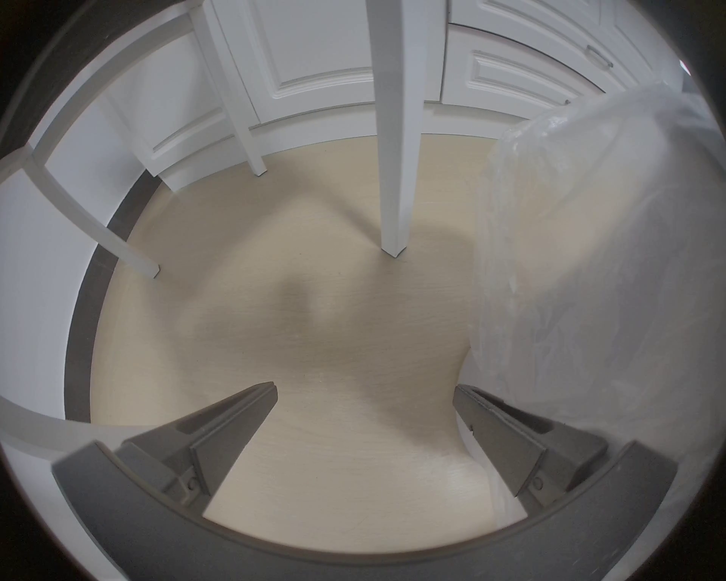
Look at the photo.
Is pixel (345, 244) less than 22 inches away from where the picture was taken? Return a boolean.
true
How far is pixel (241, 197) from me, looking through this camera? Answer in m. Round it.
0.35 meters
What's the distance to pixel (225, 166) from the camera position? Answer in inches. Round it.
16 inches
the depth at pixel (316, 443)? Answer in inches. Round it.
7 inches
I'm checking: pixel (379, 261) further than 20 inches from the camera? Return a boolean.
false
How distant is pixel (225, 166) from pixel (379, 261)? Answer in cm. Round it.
53 centimeters
